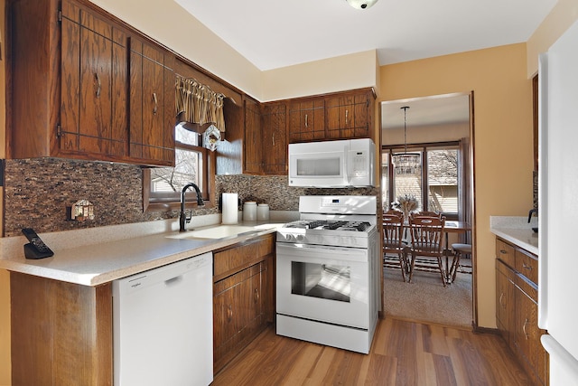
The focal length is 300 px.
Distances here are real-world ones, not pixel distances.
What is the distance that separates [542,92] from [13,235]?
220cm

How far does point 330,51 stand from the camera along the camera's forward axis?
2.73 meters

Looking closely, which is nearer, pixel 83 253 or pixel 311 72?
pixel 83 253

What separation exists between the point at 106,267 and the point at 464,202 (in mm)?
5869

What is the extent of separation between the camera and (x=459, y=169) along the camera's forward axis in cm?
567

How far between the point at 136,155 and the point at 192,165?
39.0 inches

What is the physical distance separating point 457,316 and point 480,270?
601 millimetres

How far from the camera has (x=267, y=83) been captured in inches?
124

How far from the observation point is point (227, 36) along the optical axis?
2.46 meters

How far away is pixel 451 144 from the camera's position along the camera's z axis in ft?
18.6

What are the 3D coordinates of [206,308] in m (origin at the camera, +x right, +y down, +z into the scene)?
(-0.49, 0.69, 1.77)

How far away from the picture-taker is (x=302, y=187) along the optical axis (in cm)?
312

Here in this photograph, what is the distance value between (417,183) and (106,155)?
18.5 feet

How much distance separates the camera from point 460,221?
5.64 meters

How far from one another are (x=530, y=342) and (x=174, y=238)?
93.3 inches

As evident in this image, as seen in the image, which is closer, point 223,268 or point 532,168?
point 223,268

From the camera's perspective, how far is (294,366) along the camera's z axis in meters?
2.09

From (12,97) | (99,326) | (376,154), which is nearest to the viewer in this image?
(99,326)

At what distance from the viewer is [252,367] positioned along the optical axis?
2070 mm

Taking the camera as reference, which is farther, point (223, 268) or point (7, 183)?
point (223, 268)

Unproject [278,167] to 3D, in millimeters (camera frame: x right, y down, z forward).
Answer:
(-108, -263, 3086)

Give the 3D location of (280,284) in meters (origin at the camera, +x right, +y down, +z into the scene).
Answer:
(-0.07, 0.78, 2.54)

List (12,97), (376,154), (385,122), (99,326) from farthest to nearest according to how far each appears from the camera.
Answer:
1. (385,122)
2. (376,154)
3. (12,97)
4. (99,326)
